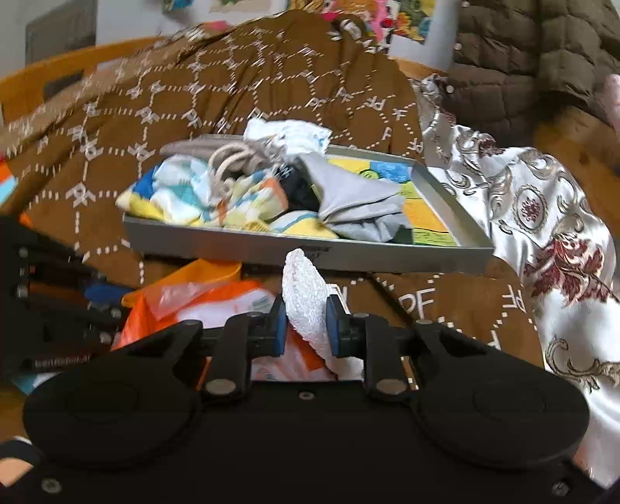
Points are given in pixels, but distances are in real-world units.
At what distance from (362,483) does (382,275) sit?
0.229 metres

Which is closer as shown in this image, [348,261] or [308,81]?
[348,261]

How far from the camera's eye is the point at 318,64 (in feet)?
1.655

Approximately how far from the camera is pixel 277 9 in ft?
2.856

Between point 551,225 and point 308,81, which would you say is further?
point 308,81

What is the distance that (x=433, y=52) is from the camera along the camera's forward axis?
2.872ft

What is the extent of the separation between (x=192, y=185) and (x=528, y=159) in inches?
20.04

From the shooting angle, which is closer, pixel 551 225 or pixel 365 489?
pixel 365 489

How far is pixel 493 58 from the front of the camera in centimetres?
50.4

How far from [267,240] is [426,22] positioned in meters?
1.131

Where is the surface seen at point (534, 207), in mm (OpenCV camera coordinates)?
(348, -56, 345)

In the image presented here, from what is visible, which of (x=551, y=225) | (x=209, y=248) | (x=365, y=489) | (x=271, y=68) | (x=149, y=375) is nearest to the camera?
(x=365, y=489)

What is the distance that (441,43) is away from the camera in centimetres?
84.3

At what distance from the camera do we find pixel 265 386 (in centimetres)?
6.0

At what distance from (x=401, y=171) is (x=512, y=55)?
19.38 inches

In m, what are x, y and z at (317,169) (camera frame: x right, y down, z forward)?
(0.008, -0.069, 0.264)

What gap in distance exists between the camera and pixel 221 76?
17.20 inches

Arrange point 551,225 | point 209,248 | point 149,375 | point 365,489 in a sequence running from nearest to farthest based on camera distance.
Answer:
point 365,489 → point 149,375 → point 209,248 → point 551,225

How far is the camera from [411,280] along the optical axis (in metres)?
0.250

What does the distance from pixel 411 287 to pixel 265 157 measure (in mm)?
179

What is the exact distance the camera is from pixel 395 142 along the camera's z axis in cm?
47.4

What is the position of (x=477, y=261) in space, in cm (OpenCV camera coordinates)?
(17.2, 1.7, 25.9)

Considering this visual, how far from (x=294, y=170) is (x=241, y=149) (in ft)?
0.182
